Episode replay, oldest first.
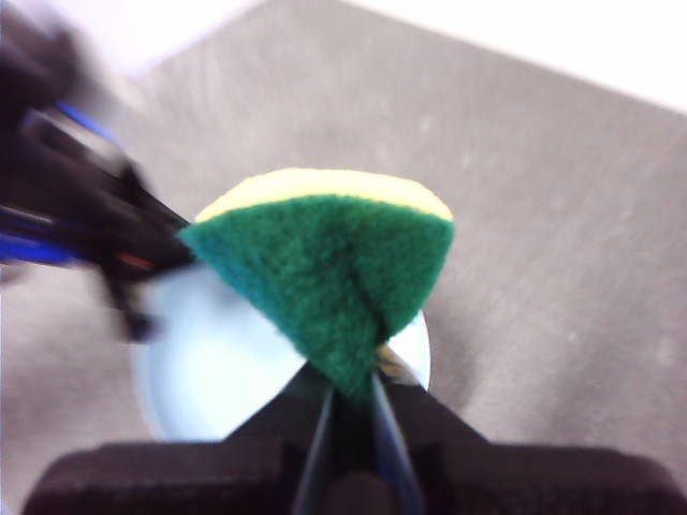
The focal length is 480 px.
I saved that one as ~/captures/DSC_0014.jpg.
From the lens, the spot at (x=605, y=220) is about 19.8 inches away.
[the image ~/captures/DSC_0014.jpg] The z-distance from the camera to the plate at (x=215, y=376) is 15.6 inches.
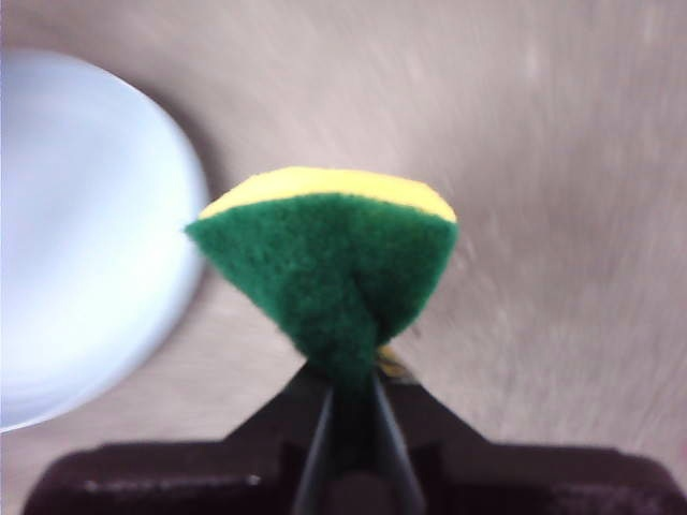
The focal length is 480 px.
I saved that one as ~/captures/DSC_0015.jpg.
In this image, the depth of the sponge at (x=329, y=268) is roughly 3.8 inches.
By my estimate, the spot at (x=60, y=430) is 10.0 inches from the camera.
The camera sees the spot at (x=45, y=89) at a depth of 10.8 inches.
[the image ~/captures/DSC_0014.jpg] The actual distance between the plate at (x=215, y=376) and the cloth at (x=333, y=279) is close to 13.1 inches.
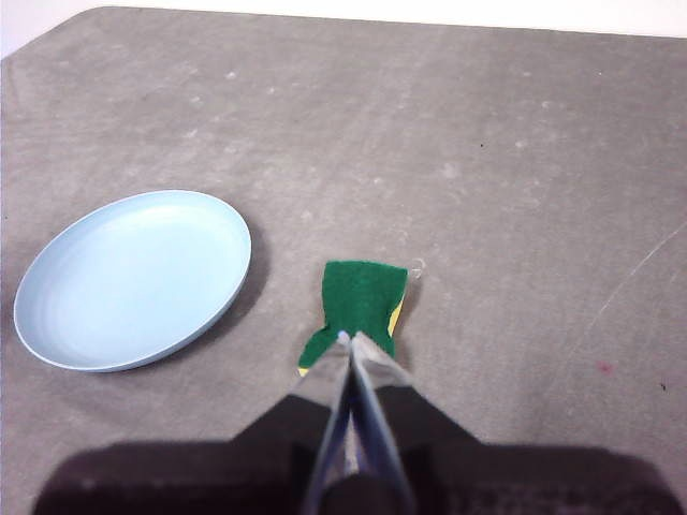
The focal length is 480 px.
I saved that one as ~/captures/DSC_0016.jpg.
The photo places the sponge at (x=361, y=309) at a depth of 14.1 inches.
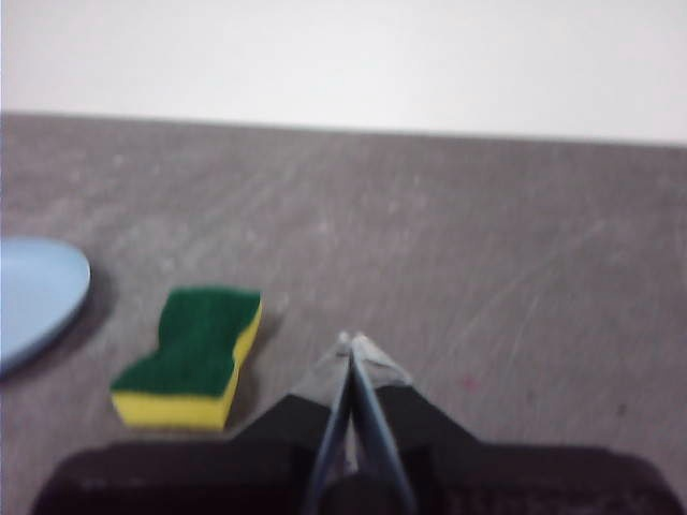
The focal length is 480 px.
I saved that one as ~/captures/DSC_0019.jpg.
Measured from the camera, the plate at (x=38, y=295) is 15.9 inches away.
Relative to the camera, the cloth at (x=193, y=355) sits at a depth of 11.7 inches.
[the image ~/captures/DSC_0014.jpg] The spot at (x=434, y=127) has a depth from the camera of 24.4 inches.
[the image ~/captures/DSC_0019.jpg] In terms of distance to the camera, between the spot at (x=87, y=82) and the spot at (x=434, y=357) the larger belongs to the spot at (x=87, y=82).
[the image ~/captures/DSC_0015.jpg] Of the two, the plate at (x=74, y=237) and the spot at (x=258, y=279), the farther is the plate at (x=74, y=237).
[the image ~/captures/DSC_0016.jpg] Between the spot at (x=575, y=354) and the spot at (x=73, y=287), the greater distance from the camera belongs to the spot at (x=73, y=287).
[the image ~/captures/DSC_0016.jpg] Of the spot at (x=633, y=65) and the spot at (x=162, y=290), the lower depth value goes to the spot at (x=162, y=290).
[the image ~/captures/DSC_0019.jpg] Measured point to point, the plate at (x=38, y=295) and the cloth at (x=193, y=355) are 7.7 inches apart.
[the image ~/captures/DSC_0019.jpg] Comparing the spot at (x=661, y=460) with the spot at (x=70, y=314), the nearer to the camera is the spot at (x=661, y=460).
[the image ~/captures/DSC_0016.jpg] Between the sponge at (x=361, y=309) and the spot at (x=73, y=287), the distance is 10.6 inches.
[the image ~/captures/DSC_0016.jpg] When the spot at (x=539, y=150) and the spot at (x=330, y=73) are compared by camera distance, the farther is the spot at (x=330, y=73).
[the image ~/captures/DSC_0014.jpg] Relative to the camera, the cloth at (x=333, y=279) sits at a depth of 3.8 inches.
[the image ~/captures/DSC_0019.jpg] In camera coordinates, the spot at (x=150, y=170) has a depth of 25.8 inches.
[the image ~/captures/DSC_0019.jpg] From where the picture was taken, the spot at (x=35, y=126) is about 33.4 inches away.
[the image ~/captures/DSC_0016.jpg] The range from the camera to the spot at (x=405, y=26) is 29.5 inches.
